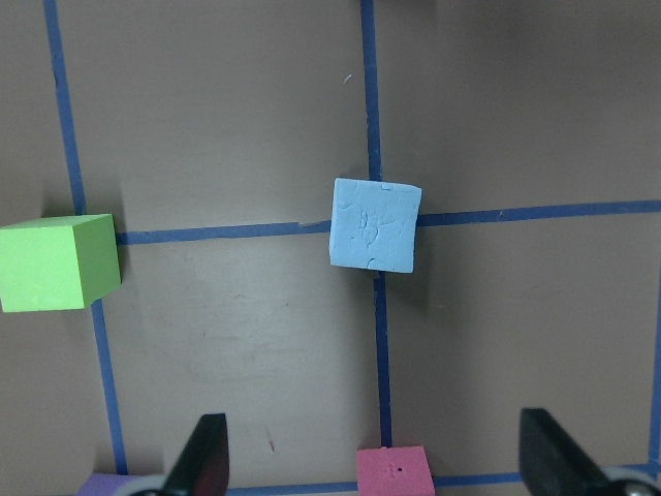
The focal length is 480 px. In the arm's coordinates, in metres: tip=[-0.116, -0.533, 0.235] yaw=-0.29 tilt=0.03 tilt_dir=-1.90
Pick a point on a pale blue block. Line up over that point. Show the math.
Pale blue block: at (375, 214)
Where the gripper would land: (350, 276)
Gap right in the image ≈ 0.017 m
Gap up in the image ≈ 0.056 m
Image right, in the arm's axes = (cos(yaw), sin(yaw)) = (cos(-0.29), sin(-0.29)) = (0.958, -0.286)
Image up, in the arm's axes = (-sin(yaw), cos(yaw)) = (0.286, 0.958)
Move = gap right * image right + gap up * image up = 0.017 * (0.958, -0.286) + 0.056 * (0.286, 0.958) = (0.032, 0.049) m
Goal = tip + move = (-0.116, -0.533) + (0.032, 0.049) = (-0.084, -0.484) m
Length of the move = sqrt(0.032^2 + 0.049^2) = 0.059 m
Lined up before the move (within 0.02 m)? 0.059 >= 0.02, so no
